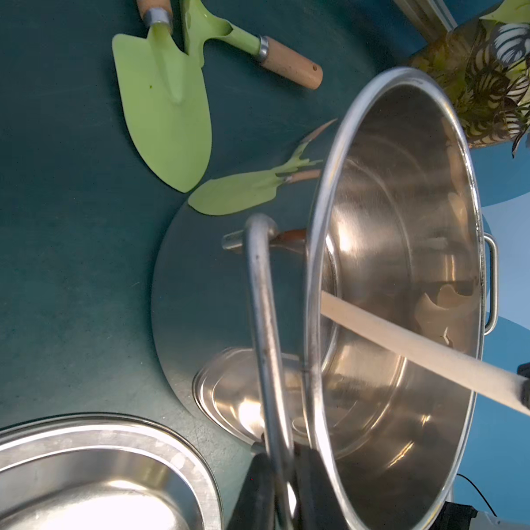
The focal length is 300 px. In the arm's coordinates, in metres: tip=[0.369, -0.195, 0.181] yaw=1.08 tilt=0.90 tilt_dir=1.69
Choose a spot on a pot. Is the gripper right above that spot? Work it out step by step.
Pot: pixel (393, 236)
Where the gripper would land: (291, 442)
Gap right in the picture ≈ 0.216 m
Gap up in the picture ≈ 0.085 m
Picture right, in the arm's axes = (cos(yaw), sin(yaw)) = (cos(1.08), sin(1.08)) = (0.471, 0.882)
Picture up, in the arm's axes = (-sin(yaw), cos(yaw)) = (-0.882, 0.471)
Move = gap right · picture right + gap up · picture up = 0.216 · (0.471, 0.882) + 0.085 · (-0.882, 0.471) = (0.027, 0.231) m
Target = tip + move = (0.369, -0.195) + (0.027, 0.231) = (0.396, 0.036) m
Length of the move = √(0.027² + 0.231²) = 0.233 m
Lined up (within 0.02 m)? 0.233 ≥ 0.02, so no
